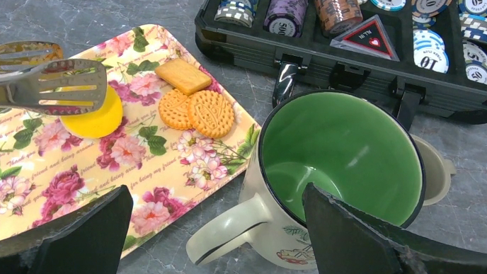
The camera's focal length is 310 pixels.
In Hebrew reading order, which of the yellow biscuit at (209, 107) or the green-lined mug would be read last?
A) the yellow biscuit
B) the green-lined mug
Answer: A)
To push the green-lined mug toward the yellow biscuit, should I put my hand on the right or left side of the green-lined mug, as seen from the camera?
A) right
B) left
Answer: A)
